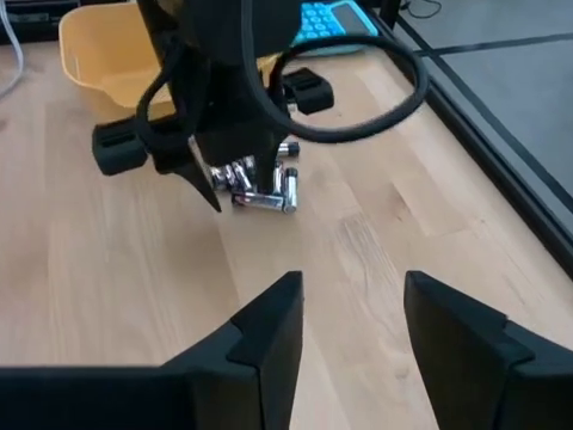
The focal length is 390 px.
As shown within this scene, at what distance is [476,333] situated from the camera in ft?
0.216

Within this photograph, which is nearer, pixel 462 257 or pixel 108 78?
pixel 462 257

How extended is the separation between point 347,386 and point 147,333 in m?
0.151

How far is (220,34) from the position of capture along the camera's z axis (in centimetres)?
19.6

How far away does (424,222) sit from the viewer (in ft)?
1.187

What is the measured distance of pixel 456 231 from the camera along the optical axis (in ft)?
1.175

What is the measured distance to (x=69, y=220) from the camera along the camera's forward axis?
1.134 ft

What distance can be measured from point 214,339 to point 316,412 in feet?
0.755

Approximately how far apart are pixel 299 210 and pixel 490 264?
182 millimetres

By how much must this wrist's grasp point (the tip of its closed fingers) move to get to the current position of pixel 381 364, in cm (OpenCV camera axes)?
(5.2, 9.3, 17.5)

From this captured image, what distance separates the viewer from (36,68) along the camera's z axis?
0.460 m

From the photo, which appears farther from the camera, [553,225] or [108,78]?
[108,78]

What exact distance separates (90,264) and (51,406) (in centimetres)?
31.5

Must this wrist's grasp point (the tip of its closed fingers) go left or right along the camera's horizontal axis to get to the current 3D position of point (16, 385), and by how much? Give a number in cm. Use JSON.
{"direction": "left", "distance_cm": 4.4}

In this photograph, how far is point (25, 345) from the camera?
0.283 metres

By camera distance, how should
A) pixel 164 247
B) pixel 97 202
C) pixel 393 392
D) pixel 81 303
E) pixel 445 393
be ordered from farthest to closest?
1. pixel 97 202
2. pixel 164 247
3. pixel 81 303
4. pixel 393 392
5. pixel 445 393

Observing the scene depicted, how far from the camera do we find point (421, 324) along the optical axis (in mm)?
89

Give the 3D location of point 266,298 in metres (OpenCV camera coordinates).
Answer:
(-0.004, 0.018, 0.086)

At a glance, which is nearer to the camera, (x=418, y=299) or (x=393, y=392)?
(x=418, y=299)

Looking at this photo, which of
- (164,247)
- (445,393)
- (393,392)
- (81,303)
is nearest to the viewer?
(445,393)

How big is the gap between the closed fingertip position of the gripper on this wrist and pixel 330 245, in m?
0.235

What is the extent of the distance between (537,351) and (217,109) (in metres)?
0.224

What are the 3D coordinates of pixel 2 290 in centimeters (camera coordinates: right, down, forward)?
(-21.3, 5.7, 30.7)

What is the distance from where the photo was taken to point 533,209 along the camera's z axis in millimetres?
360

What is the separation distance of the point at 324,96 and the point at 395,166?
0.153 metres

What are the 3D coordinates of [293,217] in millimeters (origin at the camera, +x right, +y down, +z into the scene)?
(7, 3, 358)

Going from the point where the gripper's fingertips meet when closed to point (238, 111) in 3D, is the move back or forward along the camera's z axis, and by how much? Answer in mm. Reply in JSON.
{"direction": "forward", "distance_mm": 136}
